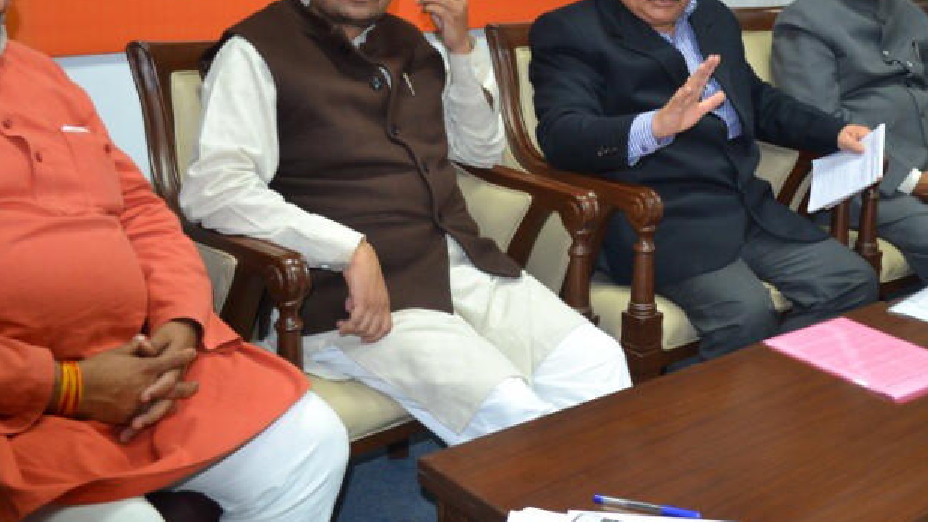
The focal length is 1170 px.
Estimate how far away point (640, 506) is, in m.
1.506
